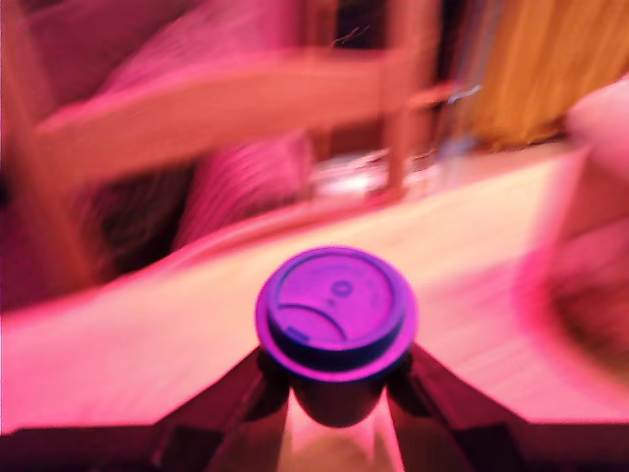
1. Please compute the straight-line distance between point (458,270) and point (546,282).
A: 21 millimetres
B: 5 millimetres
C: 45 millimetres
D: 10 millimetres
C
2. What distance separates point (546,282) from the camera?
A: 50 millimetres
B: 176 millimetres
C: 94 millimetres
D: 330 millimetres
B
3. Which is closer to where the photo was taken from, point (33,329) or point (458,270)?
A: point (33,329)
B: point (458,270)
A
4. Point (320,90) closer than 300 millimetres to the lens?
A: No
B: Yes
A
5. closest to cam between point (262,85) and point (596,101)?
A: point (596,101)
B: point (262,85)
A
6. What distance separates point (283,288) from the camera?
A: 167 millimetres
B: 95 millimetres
B
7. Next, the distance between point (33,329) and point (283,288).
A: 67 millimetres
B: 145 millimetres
B
